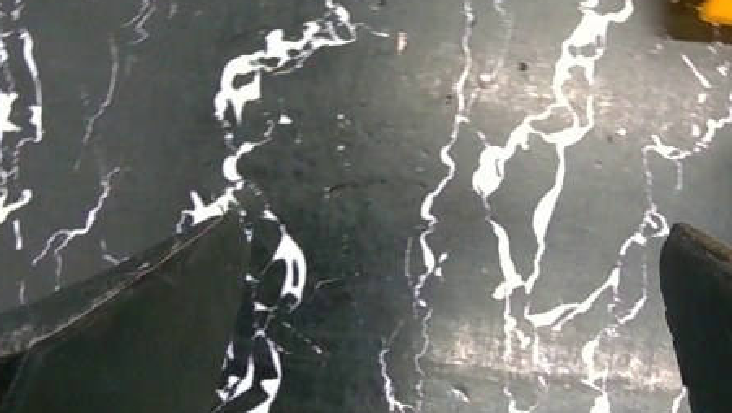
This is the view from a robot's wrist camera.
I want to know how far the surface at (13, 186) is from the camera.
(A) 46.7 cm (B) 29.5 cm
(B)
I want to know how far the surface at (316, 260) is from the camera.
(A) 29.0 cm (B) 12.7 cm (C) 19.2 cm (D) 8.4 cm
(A)
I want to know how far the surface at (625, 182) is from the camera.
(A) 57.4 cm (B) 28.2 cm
(B)
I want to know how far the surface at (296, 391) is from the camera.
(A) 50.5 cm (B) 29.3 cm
(B)
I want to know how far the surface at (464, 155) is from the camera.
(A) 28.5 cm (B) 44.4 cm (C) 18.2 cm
(A)
